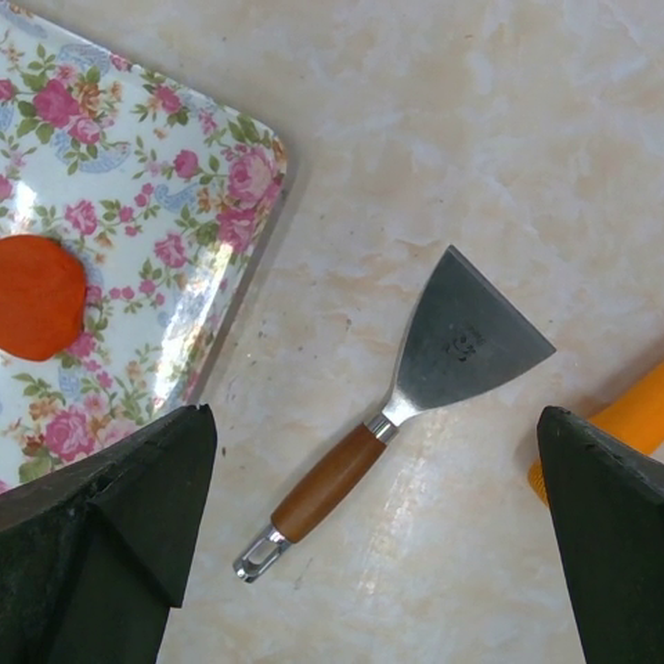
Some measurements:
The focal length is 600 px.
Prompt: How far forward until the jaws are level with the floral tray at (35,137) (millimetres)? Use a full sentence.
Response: In the gripper's forward direction, the gap from the tips to the floral tray at (35,137) measures 224 millimetres.

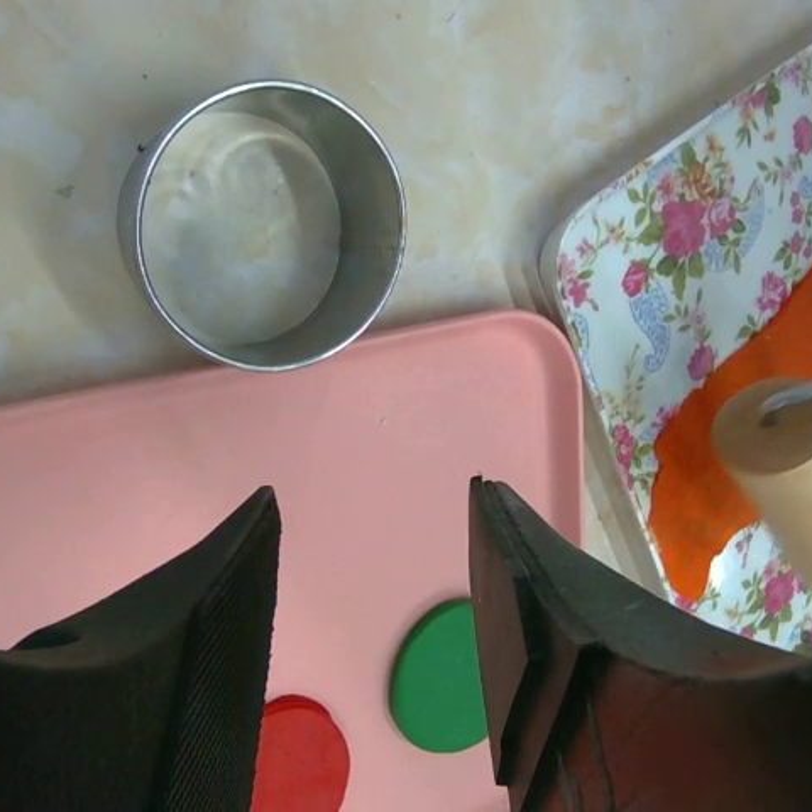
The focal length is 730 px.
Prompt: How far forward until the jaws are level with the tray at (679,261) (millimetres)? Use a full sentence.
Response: In the gripper's forward direction, the gap from the tips to the tray at (679,261) measures 149 millimetres.

